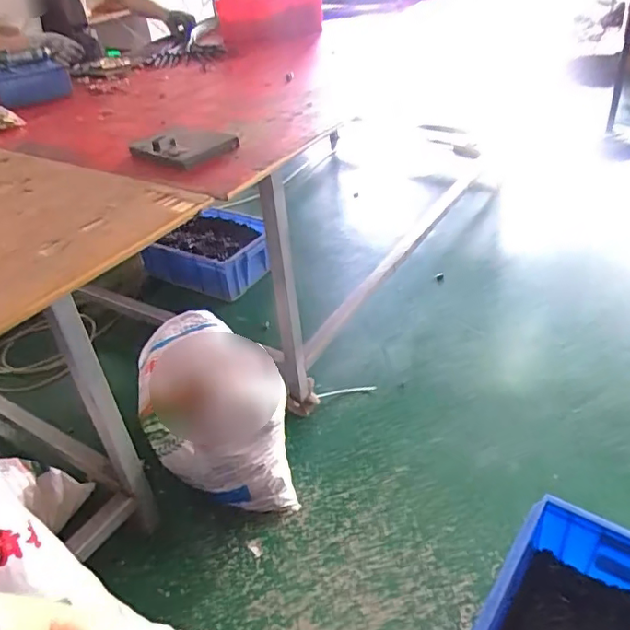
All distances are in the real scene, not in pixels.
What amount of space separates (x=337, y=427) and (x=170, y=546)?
0.519 metres

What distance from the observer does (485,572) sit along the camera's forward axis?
46.21 inches

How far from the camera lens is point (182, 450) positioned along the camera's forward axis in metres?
1.255

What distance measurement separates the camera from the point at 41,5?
2.227m

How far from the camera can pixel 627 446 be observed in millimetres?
1411

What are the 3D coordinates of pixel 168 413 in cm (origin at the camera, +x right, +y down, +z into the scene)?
(-36.0, 24.1, 138.2)

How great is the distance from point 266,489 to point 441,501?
411mm

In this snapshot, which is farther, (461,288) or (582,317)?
(461,288)

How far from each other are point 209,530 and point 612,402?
1105 millimetres

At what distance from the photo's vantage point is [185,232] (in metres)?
2.247

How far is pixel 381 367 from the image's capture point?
67.41 inches

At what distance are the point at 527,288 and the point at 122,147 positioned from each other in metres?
1.448

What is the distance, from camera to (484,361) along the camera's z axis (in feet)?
5.565

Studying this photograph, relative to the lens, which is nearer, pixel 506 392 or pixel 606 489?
pixel 606 489

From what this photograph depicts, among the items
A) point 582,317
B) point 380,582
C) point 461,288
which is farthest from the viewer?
point 461,288

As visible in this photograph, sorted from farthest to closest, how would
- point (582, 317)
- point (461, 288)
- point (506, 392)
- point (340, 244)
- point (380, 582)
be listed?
point (340, 244) → point (461, 288) → point (582, 317) → point (506, 392) → point (380, 582)

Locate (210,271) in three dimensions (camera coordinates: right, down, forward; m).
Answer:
(-0.404, -0.169, 2.175)

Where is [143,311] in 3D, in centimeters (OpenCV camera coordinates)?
(-58.5, -1.1, 191.7)

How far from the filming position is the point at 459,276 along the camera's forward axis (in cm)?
212.0

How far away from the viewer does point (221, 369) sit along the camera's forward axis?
55.93 inches

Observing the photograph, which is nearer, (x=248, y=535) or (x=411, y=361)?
(x=248, y=535)

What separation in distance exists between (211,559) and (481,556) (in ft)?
1.924

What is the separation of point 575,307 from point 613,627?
3.684 ft
